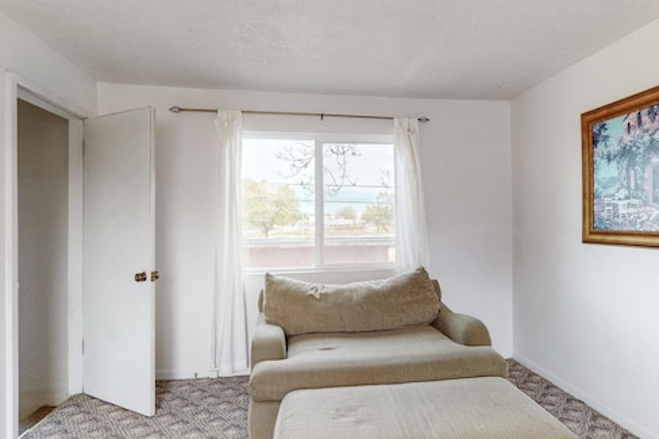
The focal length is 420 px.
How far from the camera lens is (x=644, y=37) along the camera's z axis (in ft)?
7.50

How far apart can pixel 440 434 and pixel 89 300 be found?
103 inches

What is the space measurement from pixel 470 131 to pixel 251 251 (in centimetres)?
223

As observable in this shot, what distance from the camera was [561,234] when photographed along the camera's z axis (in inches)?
120

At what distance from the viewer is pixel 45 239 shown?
3192 millimetres

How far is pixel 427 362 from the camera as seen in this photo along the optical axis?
2314 millimetres

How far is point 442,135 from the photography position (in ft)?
12.2

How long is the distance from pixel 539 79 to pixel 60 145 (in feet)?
12.0

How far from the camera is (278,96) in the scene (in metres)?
3.56

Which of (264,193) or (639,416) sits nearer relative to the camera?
(639,416)

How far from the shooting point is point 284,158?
3.63 m

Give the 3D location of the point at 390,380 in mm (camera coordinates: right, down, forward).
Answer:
(340, 878, 2265)

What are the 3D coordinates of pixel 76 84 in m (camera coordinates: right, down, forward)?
(-1.77, -0.95, 3.03)

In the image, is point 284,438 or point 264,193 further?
point 264,193

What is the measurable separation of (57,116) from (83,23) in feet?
3.54

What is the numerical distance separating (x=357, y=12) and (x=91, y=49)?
5.70ft

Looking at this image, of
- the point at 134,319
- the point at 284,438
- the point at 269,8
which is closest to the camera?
the point at 284,438

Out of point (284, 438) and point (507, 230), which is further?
point (507, 230)

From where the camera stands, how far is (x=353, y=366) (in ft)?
7.44

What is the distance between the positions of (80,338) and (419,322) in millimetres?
2458

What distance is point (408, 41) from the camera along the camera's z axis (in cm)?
253

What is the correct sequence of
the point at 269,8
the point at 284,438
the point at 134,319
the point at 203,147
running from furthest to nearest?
the point at 203,147 → the point at 134,319 → the point at 269,8 → the point at 284,438

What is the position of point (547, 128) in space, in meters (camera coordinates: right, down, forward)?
(1.71, -0.71, 3.19)
